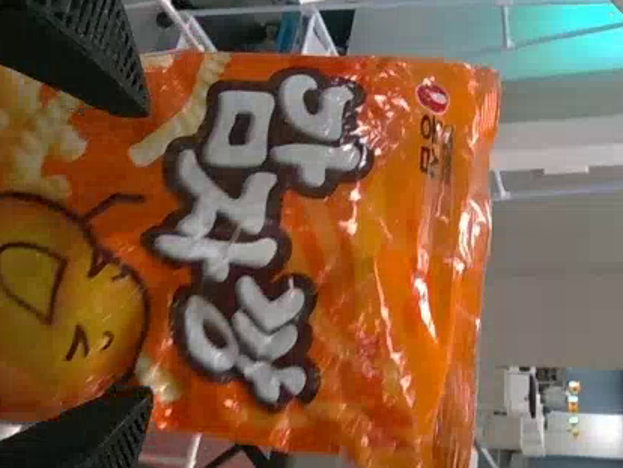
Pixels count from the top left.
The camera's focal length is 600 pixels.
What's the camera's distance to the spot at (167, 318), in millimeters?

198 mm, roughly.

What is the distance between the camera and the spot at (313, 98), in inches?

About 7.7 in from the camera.

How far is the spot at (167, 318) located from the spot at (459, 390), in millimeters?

Somewhere around 100 mm.

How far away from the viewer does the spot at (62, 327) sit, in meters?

Approximately 0.197 m.

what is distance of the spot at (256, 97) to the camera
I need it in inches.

Approximately 7.8 in.

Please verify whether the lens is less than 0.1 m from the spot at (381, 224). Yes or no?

No.

